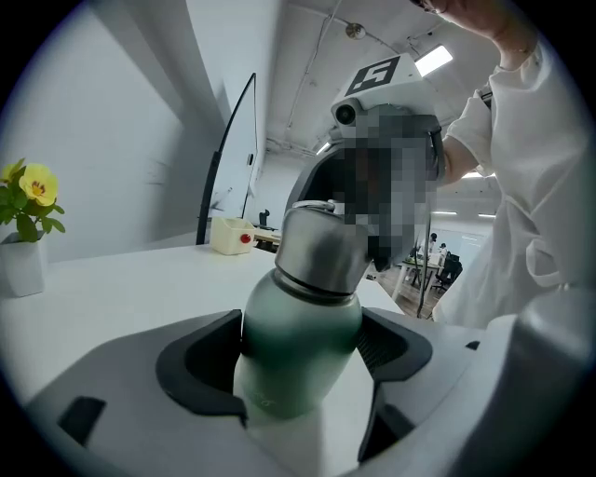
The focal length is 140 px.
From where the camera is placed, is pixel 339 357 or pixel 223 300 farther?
pixel 223 300

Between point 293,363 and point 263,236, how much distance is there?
126.4 cm

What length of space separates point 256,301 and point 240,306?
13.8 centimetres

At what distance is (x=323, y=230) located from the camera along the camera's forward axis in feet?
0.186

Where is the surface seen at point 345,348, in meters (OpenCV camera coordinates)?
(0.030, 0.070, 0.073)

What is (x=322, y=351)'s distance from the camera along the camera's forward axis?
0.068 m

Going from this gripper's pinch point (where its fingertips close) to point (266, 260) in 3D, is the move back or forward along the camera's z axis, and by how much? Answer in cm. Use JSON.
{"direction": "forward", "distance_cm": 34.1}

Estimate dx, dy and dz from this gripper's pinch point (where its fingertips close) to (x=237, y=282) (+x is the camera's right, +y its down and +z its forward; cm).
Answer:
(-12.6, 3.3, 14.8)

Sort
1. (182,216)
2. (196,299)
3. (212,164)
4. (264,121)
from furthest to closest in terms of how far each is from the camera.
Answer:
(264,121) → (182,216) → (212,164) → (196,299)

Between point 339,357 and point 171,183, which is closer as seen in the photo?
point 339,357

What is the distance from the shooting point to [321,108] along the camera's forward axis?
229.0 centimetres

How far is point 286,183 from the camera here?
15.253ft

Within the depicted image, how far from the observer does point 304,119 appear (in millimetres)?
2725

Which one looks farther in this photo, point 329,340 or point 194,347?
point 329,340

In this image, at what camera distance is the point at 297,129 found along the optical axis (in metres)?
3.106

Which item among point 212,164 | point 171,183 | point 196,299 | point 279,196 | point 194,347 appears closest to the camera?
point 194,347

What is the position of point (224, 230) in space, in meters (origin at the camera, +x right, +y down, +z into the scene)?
(-0.215, -0.025, 0.391)

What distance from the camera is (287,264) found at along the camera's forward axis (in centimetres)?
7.7

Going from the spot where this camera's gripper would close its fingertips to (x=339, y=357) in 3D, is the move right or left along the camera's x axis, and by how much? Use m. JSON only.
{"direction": "right", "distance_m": 0.019}

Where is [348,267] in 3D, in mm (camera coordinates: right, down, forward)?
(23, 13, 59)

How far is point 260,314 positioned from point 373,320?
0.073 metres

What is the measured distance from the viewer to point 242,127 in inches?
29.23

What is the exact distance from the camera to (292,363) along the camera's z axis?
0.067 meters

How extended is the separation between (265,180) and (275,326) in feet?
16.246

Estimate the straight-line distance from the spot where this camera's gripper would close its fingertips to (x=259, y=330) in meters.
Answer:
0.048

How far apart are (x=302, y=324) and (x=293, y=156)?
5.414 metres

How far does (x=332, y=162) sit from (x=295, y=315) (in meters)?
0.124
